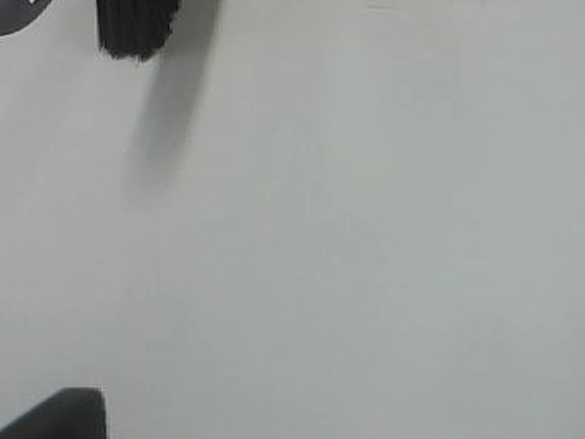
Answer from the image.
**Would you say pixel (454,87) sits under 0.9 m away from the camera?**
yes

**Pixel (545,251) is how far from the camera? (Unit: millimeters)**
420 mm from the camera.

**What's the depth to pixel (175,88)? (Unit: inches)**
It's about 20.9 in away.

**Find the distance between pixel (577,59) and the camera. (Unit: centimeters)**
Roughly 51.2 cm.

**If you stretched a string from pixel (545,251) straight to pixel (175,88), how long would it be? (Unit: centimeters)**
~25.2 cm

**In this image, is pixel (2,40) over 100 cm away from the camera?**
no

